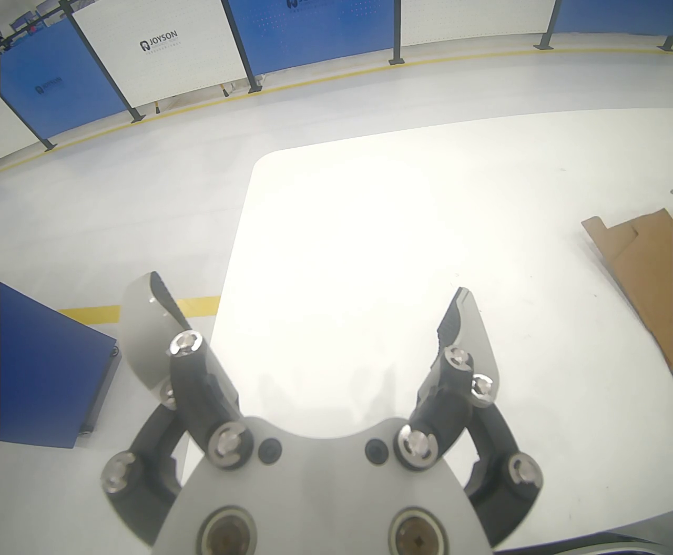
Question: I'd like to know which is nearer the camera: the surface at (109, 428) or the surface at (186, 39).
Answer: The surface at (109, 428)

Question: I want to know how far the surface at (124, 437) is from the camera.
Answer: 0.966 m

Question: how far is the surface at (497, 144) from the surface at (187, 288) in real life
Answer: 1.393 m

Question: Checking: how far is the surface at (196, 405) from my camera right now?
Answer: 0.074 m

Question: Checking: how far is the surface at (371, 374) from my camera right now?
Answer: 0.254 m

